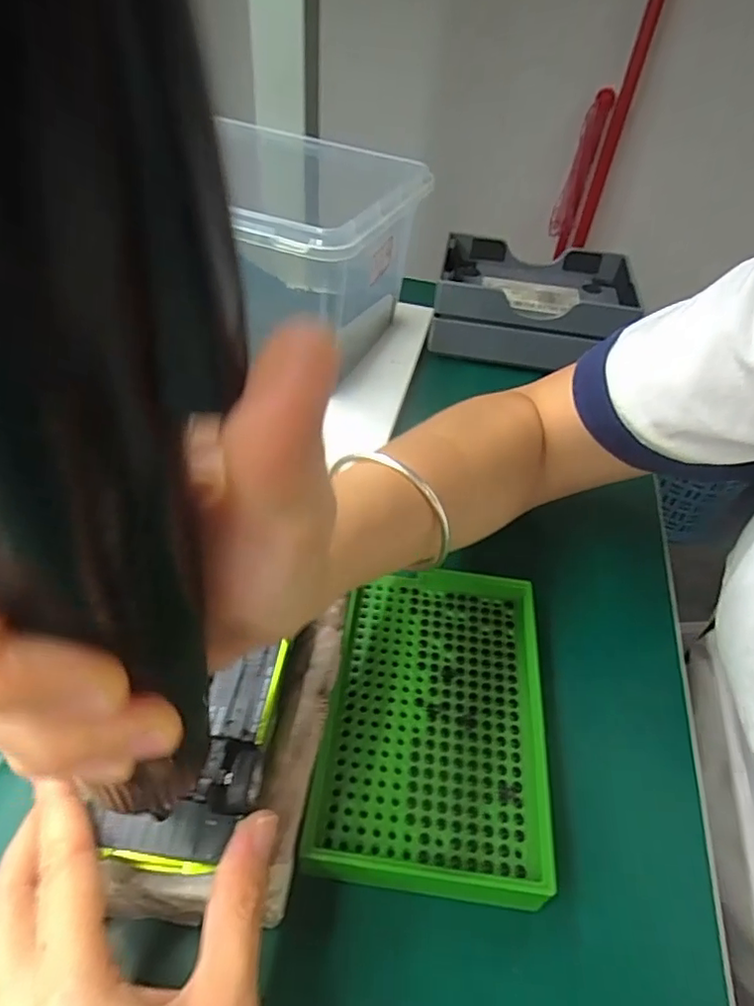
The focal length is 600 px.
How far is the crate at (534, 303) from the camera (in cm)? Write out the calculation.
Opposite edges: (435, 291), (641, 316)
Actual size ≈ 17.2 cm
Apparent size = √((641 − 435)² + (316 − 291)²) = 208 px
Depth = focal length × actual size / apparent size = 600 × 17.2 / 208 = 49.6 cm
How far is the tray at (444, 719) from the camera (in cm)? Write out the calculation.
Opposite edges: (431, 571), (431, 896)
Actual size ≈ 14.1 cm
Apparent size = 896 − 571 = 325 px
Depth = focal length × actual size / apparent size = 600 × 14.1 / 325 = 26.0 cm
